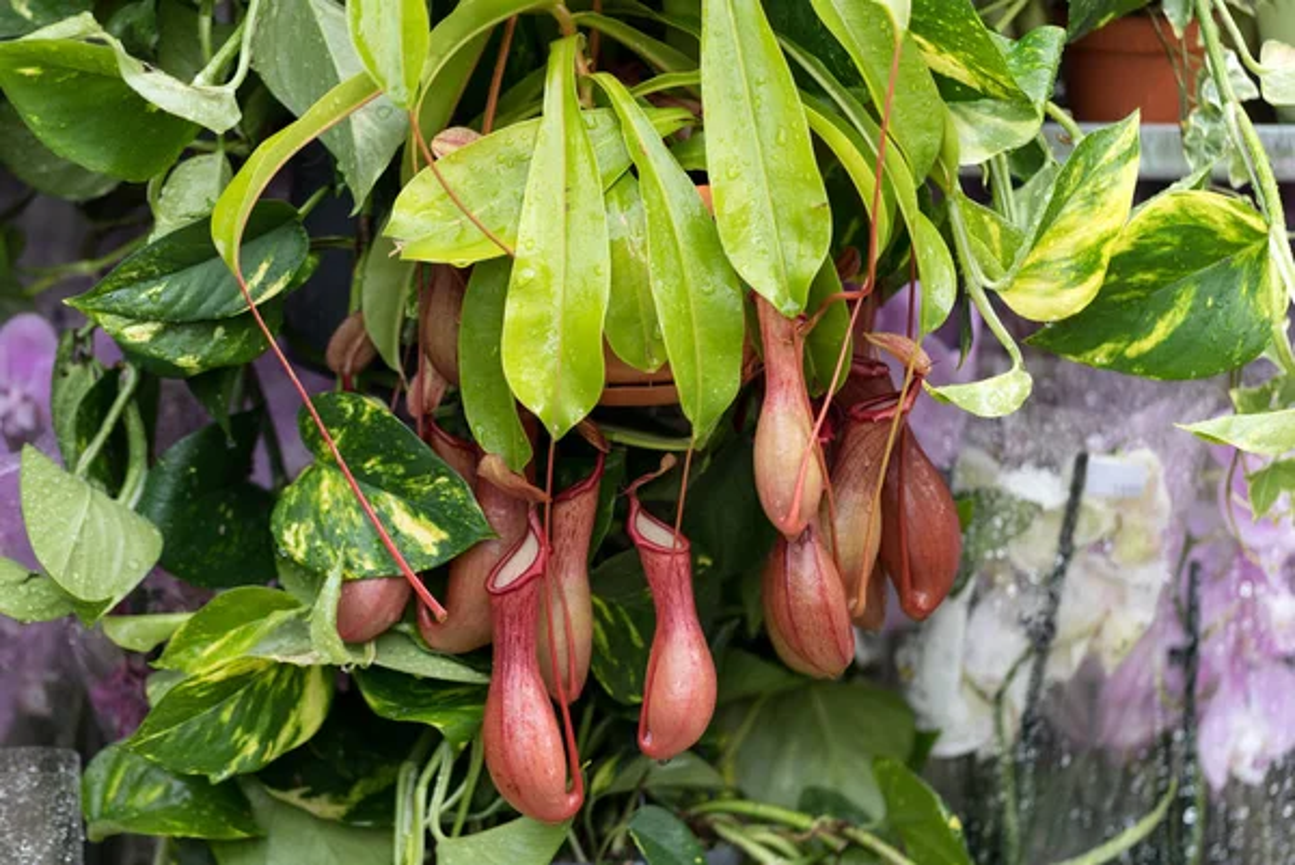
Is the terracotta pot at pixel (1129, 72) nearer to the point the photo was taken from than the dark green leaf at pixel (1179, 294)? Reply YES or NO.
NO
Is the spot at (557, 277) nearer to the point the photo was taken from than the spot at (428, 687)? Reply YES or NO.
YES
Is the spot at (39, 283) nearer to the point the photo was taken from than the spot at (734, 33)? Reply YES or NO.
NO
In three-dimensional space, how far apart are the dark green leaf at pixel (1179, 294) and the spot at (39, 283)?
23.8 inches
